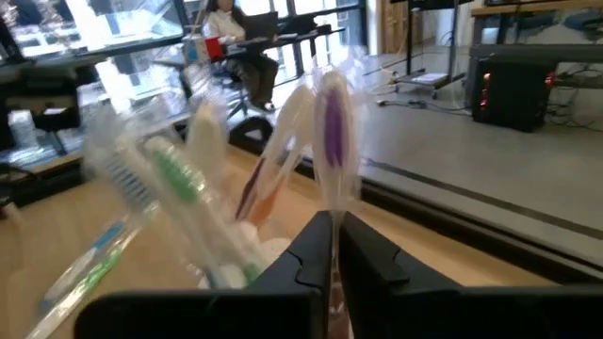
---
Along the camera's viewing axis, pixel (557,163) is 1.8 metres out.
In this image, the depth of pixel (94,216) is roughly 0.4 metres.
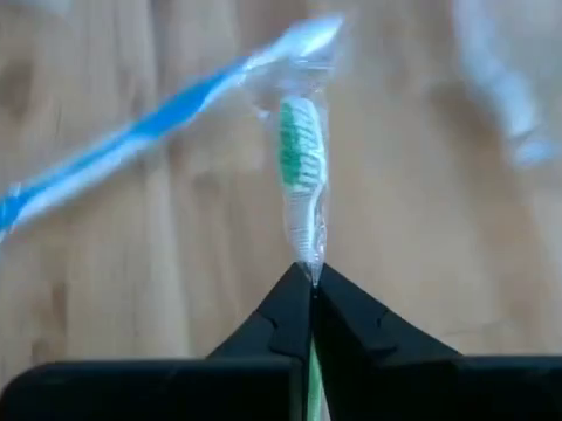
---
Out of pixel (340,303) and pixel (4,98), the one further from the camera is pixel (4,98).
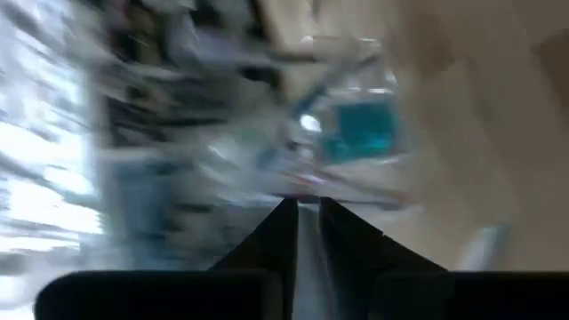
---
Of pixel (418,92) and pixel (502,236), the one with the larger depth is pixel (418,92).
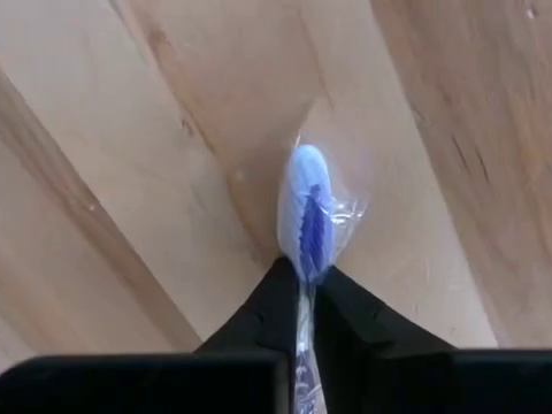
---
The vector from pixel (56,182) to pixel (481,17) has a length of 0.1 metres.
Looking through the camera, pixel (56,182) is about 0.1 metres away.
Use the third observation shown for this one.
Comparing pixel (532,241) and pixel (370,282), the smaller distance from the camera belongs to pixel (370,282).
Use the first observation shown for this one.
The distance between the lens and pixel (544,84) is 2.0 metres.
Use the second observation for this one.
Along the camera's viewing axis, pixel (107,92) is 0.2 metres out.
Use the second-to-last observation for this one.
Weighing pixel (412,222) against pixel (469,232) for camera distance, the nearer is pixel (469,232).
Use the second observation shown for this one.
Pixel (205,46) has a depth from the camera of 0.2 metres.
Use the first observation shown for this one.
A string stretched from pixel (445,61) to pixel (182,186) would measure 3.8 metres.
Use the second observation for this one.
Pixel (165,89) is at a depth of 0.2 metres.
